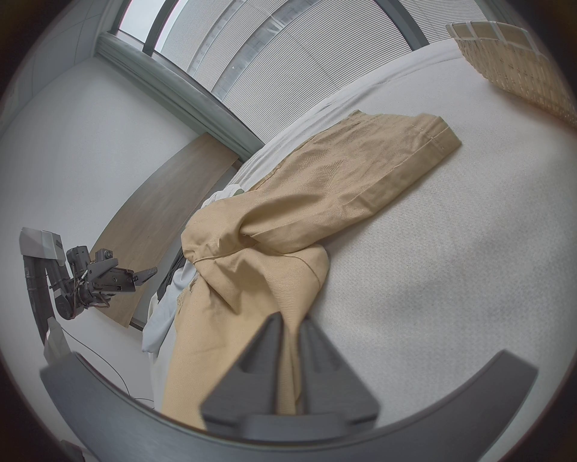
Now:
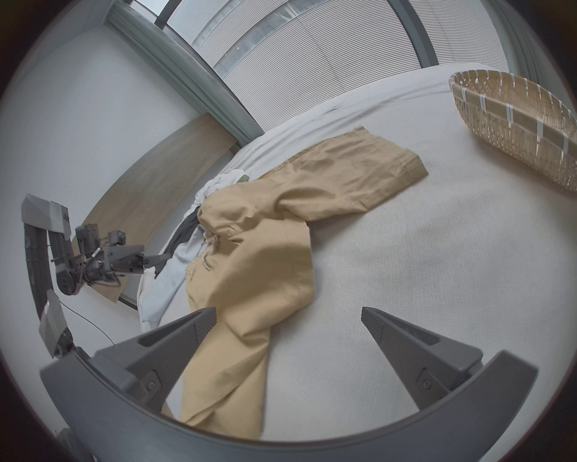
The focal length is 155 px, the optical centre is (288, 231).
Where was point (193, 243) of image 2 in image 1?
[188, 268]
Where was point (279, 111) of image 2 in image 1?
[276, 120]
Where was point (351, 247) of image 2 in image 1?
[351, 286]
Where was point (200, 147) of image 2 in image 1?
[202, 167]
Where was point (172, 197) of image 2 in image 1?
[178, 219]
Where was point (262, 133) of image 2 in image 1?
[263, 145]
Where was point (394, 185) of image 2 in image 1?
[414, 166]
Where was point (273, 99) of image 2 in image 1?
[268, 109]
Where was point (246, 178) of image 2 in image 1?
[241, 191]
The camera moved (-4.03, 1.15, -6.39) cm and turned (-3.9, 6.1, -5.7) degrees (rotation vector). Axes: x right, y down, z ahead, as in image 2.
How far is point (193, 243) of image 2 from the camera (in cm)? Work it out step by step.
In image 1: (188, 268)
Lens distortion: too large to triangulate
Depth by eye ≈ 40.9 cm
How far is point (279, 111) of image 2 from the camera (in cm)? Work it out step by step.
In image 1: (276, 120)
Lens distortion: too large to triangulate
Depth by eye ≈ 105.3 cm
